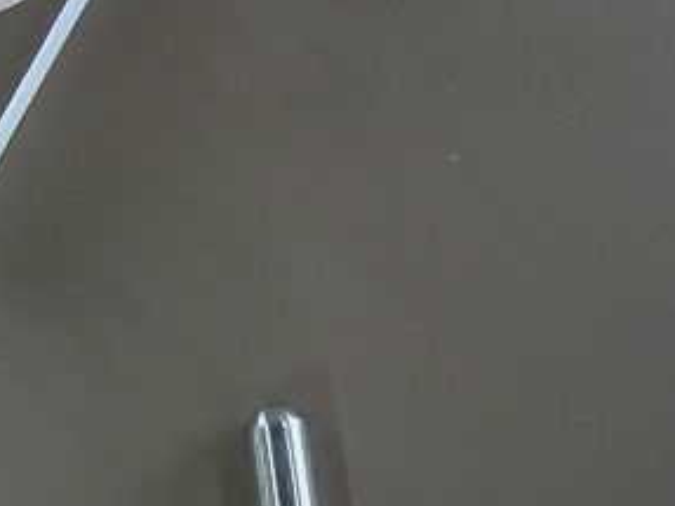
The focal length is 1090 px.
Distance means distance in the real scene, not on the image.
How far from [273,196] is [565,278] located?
12.0 cm

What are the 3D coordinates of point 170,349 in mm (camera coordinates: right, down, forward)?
(-65, 38, 434)

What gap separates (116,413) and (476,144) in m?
0.18

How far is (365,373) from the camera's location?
42.9 cm

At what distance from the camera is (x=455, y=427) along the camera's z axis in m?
0.42

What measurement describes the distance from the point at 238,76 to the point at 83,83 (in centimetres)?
6.3

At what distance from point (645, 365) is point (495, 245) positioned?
74 mm

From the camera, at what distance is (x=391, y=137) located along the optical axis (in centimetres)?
43.5

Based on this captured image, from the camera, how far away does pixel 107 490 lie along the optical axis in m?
0.43

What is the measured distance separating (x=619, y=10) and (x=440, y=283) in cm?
13.2

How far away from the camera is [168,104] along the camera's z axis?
0.44 metres

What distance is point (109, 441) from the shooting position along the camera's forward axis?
0.43 meters

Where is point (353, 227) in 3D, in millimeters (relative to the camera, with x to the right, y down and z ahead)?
(7, -10, 434)

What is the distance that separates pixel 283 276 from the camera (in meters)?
0.43

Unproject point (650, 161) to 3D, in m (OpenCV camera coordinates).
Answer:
(0.124, -0.036, 0.429)

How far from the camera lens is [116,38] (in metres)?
0.45

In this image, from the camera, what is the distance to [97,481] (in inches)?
16.97

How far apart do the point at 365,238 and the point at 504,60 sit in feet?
0.30
